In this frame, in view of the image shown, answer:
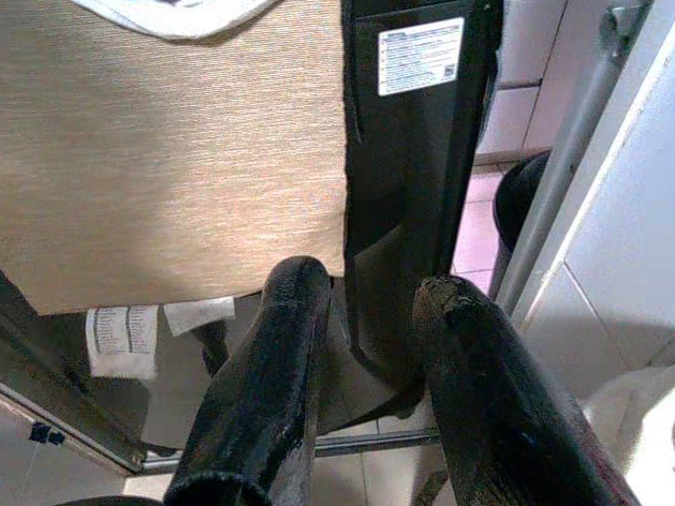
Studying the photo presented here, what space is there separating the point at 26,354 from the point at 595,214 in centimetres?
67.8

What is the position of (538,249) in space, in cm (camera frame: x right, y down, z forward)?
(19.7, -0.4, 42.2)

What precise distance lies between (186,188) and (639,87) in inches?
13.00

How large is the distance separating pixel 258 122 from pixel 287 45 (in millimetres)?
59

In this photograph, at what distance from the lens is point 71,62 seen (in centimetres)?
27.3

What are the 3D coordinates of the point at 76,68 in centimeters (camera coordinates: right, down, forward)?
(-16.9, -12.0, 27.5)

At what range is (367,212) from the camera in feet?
1.34

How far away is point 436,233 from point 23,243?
0.39 meters

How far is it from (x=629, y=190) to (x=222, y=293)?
14.11 inches

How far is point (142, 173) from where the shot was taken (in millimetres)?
332

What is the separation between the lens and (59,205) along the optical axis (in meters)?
0.35

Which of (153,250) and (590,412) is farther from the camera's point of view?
(153,250)

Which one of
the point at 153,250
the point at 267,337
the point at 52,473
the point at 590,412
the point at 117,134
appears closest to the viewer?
the point at 267,337

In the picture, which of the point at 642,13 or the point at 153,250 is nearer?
the point at 642,13

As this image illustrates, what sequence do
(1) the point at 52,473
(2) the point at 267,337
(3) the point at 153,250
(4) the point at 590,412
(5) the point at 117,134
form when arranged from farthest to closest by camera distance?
(1) the point at 52,473 → (3) the point at 153,250 → (5) the point at 117,134 → (4) the point at 590,412 → (2) the point at 267,337

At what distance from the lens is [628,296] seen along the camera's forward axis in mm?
322

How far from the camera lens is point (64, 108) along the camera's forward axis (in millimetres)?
292

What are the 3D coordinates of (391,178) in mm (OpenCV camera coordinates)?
(49, -68, 390)

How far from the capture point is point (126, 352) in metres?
0.46

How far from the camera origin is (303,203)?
374 millimetres

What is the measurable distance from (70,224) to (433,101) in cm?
31.9

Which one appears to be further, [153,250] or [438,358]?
[153,250]

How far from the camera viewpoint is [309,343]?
0.229 feet
